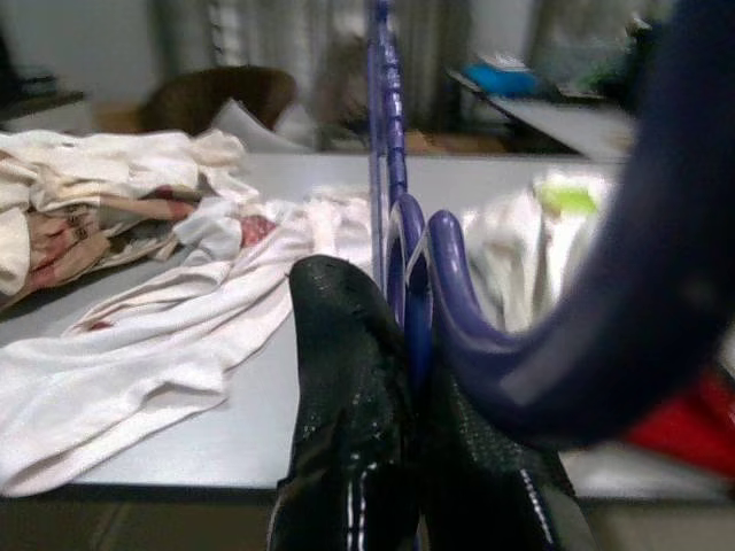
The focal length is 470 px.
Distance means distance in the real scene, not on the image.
The segment joining the spot at pixel (53, 250) and the spot at pixel (486, 385) has a length of 0.47 meters.
The segment joining the spot at pixel (44, 308) and the spot at pixel (175, 405) has a length of 0.20 meters.
The segment joining the spot at pixel (14, 154) and the spot at pixel (511, 445) has a length of 0.55 meters.
